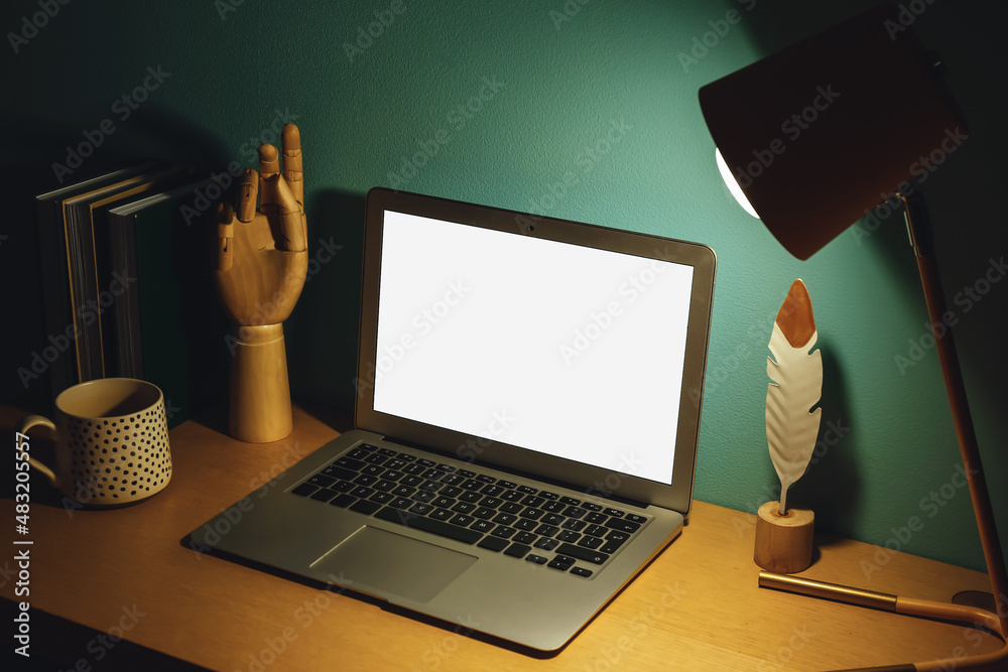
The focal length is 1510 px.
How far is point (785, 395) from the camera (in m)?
1.173
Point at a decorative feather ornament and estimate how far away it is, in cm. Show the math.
Location: (792, 390)
Endpoints: (786, 513), (798, 279)
Size in the image = √((798 − 786)² + (513 − 279)²) = 234 px
Actual size ≈ 18.1 cm
Distance from the camera = focal length × actual size ÷ size in the image = 1510 × 18.1 ÷ 234 = 116.8 cm
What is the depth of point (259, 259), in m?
1.331
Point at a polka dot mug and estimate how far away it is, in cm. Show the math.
Location: (108, 442)
Endpoints: (21, 454), (166, 436)
Size in the image = √((166 − 21)² + (454 − 436)²) = 146 px
Actual size ≈ 12.0 cm
Distance from the camera = focal length × actual size ÷ size in the image = 1510 × 12.0 ÷ 146 = 124.1 cm
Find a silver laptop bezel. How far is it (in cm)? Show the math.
Location: (518, 453)
Endpoints: (364, 266), (700, 417)
Size in the image = √((700 − 364)² + (417 − 266)²) = 368 px
Actual size ≈ 30.6 cm
Distance from the camera = focal length × actual size ÷ size in the image = 1510 × 30.6 ÷ 368 = 125.6 cm
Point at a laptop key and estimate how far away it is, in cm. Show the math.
Location: (429, 526)
Endpoints: (377, 512), (480, 538)
Size in the image = √((480 − 377)² + (538 − 512)²) = 106 px
Actual size ≈ 8.5 cm
Distance from the camera = focal length × actual size ÷ size in the image = 1510 × 8.5 ÷ 106 = 121.1 cm
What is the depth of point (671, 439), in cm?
122.4
